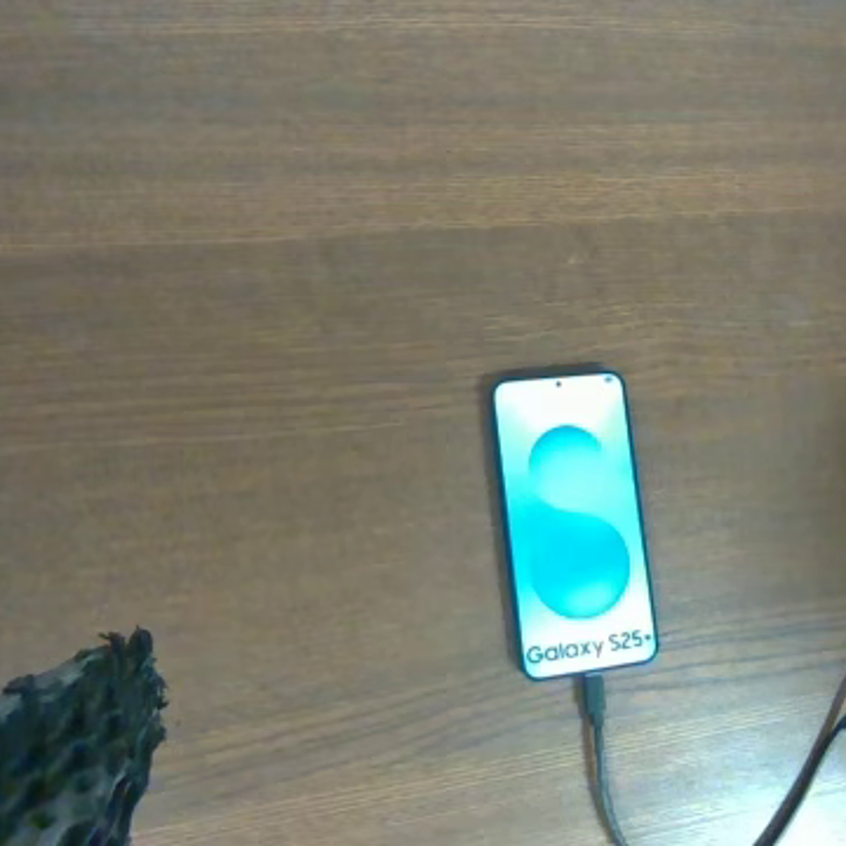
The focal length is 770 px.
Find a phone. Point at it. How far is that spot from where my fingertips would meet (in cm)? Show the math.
Where the fingertips would meet: at (515, 694), depth ≈ 9.5 cm
Phone: at (572, 501), depth ≈ 40.9 cm
Forward = object depth − fingertip depth = 40.9 − 9.5 = 31.4 cm
Right of the fingertips ≈ 2.7 cm
Down from the fingertips ≈ 0.7 cm
Straight-line distance = √(forward² + right² + down²) = √(31.4² + 2.7² + 0.7²) = 31.5 cm
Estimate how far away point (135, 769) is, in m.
0.100
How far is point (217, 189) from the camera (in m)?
0.399
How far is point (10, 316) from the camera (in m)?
0.370
